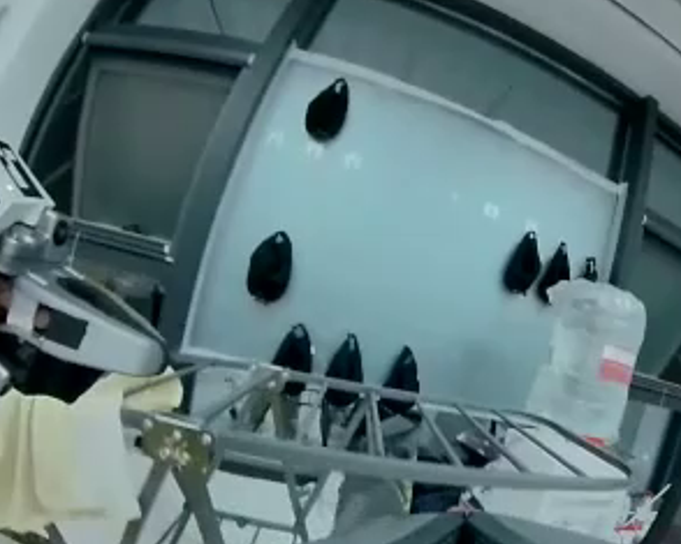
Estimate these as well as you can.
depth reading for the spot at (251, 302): 1.31 meters.
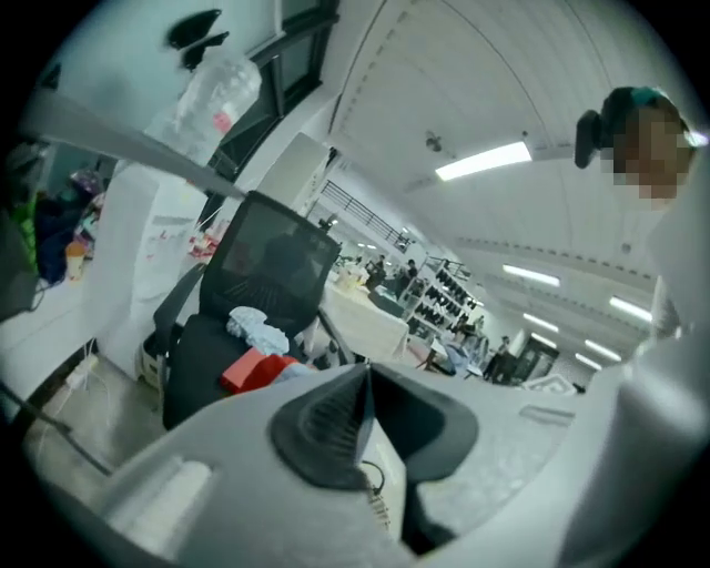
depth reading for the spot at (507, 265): 2.69 meters.
